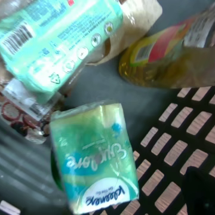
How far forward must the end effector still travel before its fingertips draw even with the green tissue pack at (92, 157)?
3.3 cm
